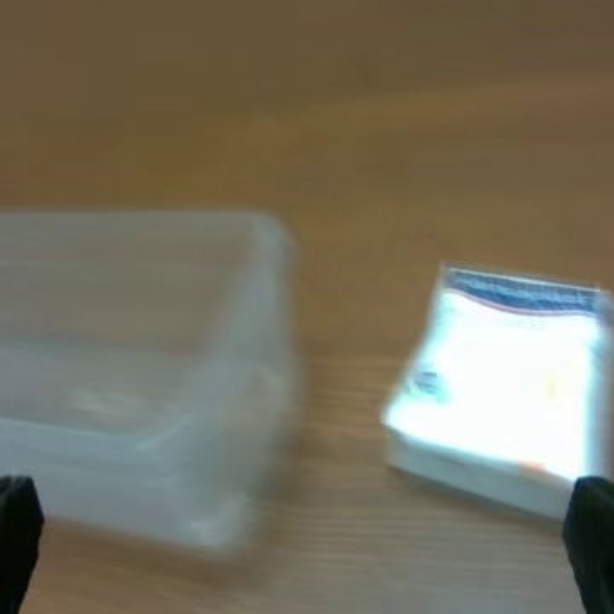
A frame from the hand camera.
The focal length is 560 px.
The container near (52, 347) within 400 mm of the fingers' ends? Answer yes or no. Answer: yes
